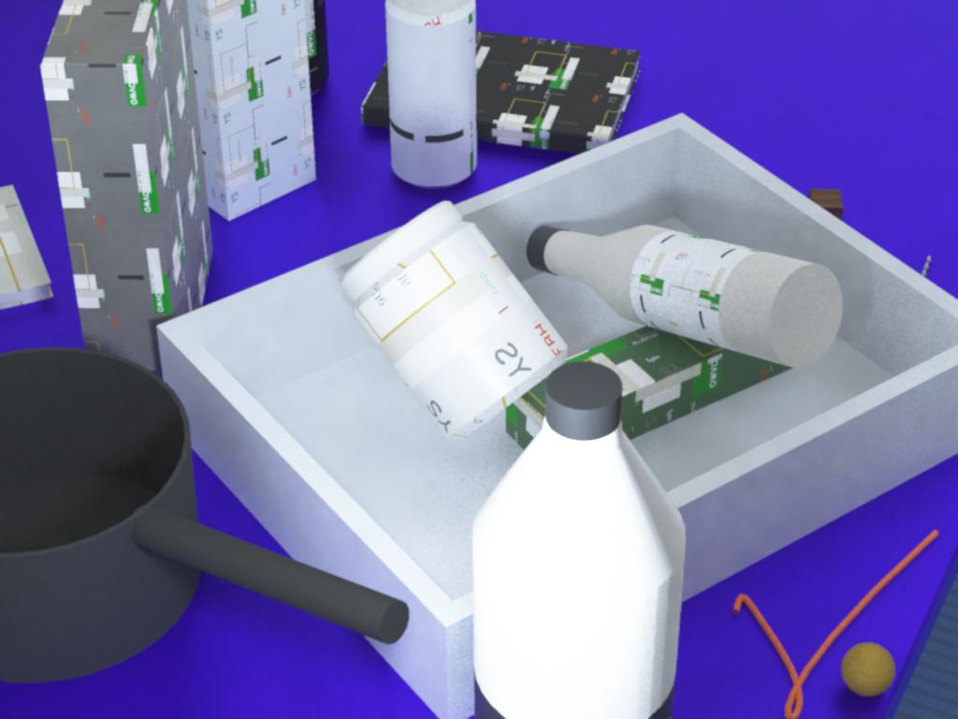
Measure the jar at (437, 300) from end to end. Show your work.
True size: about 11.3 cm
Opposite edges: (390, 237), (513, 401)
Size in pixels = sqrt((513 - 390)^2 + (401 - 237)^2) = 205 px
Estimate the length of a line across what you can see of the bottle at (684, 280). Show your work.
True size: about 5.8 cm
Opposite edges: (670, 331), (697, 236)
Size in pixels = sqrt((697 - 670)^2 + (331 - 236)^2) = 99 px
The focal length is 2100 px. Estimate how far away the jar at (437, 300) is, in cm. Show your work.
Distance from the camera = focal length * true size / size in pixels = 2100 * 11.3 / 205 = 115.8 cm
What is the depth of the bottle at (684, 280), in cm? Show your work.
Distance from the camera = focal length * true size / size in pixels = 2100 * 5.8 / 99 = 123.0 cm
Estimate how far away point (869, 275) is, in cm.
128.8
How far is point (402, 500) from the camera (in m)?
1.219
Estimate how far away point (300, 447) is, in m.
1.147
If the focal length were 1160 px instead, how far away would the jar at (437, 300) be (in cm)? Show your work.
Distance from the camera = focal length * true size / size in pixels = 1160 * 11.3 / 205 = 63.9 cm
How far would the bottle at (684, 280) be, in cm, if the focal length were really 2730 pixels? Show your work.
Distance from the camera = focal length * true size / size in pixels = 2730 * 5.8 / 99 = 159.9 cm
